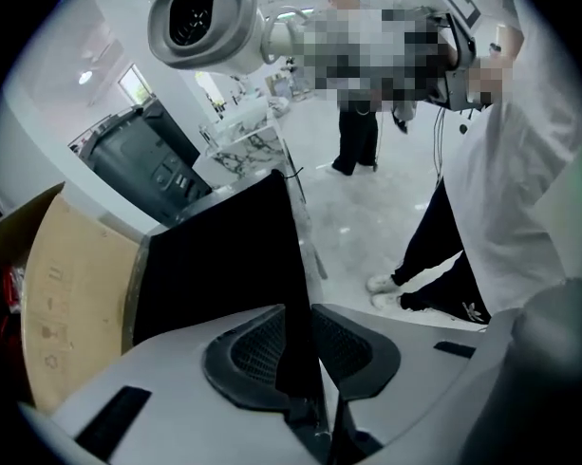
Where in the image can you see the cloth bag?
(225, 268)

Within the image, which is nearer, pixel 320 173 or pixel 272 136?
pixel 272 136

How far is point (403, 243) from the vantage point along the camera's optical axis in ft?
3.055

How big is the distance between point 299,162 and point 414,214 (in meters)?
1.380

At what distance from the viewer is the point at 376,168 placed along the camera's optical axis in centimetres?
132.4

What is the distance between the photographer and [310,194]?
1393mm

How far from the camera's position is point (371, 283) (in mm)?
860

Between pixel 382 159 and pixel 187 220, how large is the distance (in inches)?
72.28

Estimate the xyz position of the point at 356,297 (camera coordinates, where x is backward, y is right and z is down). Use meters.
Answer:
(-0.874, 0.444, 0.444)

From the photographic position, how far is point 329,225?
1.173 meters

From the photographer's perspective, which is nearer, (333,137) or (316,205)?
(316,205)

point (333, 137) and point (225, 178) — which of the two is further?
point (333, 137)

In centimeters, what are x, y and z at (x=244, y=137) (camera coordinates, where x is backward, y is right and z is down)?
(-56.2, -21.0, -42.7)

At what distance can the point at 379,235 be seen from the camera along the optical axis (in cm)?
101.5

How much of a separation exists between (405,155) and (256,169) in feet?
5.750

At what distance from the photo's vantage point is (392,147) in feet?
4.630

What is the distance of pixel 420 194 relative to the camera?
1.053 m

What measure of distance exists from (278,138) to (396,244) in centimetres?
107.0
